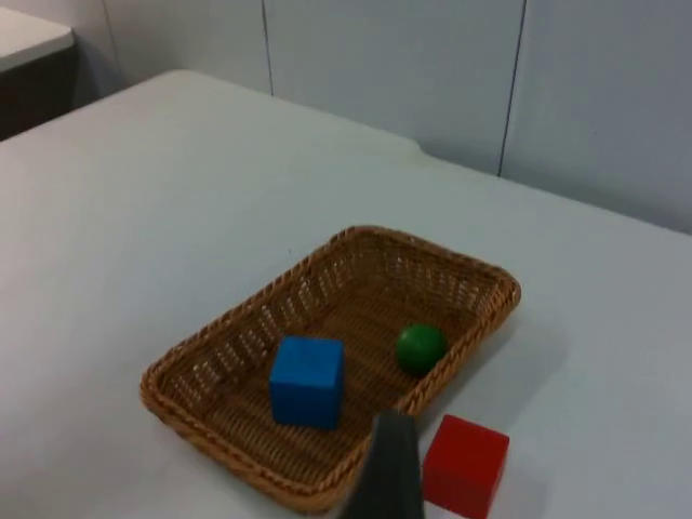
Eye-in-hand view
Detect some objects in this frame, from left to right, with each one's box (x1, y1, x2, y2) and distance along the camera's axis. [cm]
1. brown wicker basket: [141, 227, 520, 513], 66.1 cm
2. blue cube: [269, 336, 344, 429], 49.9 cm
3. green ball: [396, 324, 447, 376], 54.2 cm
4. red cube: [423, 415, 509, 519], 45.5 cm

